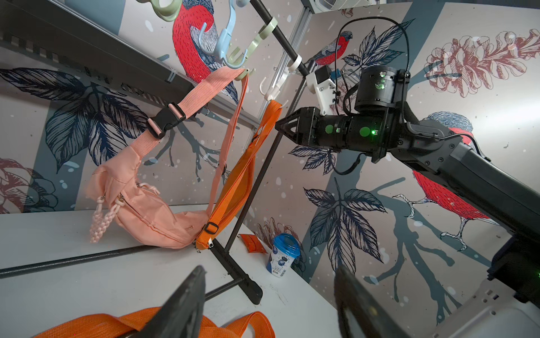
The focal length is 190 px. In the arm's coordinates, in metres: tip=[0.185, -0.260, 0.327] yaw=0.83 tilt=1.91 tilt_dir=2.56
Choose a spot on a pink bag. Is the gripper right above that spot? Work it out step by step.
Pink bag: at (146, 211)
Where the gripper would land: below the picture
Error right in the picture ≈ -0.208 m
Error up in the picture ≈ 0.299 m
Picture right, in the arm's axes = (cos(yaw), sin(yaw)) = (cos(0.83), sin(0.83)) = (0.675, 0.738)
Picture up, in the arm's axes = (-sin(yaw), cos(yaw)) = (-0.738, 0.675)
Move = error right × picture right + error up × picture up = -0.208 × (0.675, 0.738) + 0.299 × (-0.738, 0.675) = (-0.361, 0.048) m
Goal = tip + move = (0.185, -0.260) + (-0.361, 0.048) = (-0.176, -0.212) m
Distance to move = √((-0.361)² + 0.048²) = 0.364 m
Lined up (within 0.02 m)? 0.364 ≥ 0.02, so no
